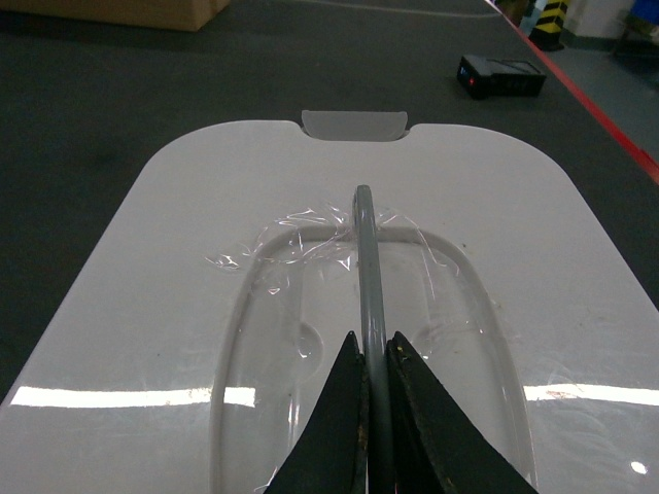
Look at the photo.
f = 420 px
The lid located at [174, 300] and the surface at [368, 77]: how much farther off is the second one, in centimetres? 64.6
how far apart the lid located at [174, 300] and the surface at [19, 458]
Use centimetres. 5.9
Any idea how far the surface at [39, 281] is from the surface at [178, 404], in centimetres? 33.5
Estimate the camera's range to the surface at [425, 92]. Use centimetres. 76.1
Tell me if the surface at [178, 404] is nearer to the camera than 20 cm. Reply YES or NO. YES
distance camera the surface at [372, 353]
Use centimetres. 9.3
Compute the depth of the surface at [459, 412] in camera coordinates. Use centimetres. 7.3
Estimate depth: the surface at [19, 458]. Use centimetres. 11.0
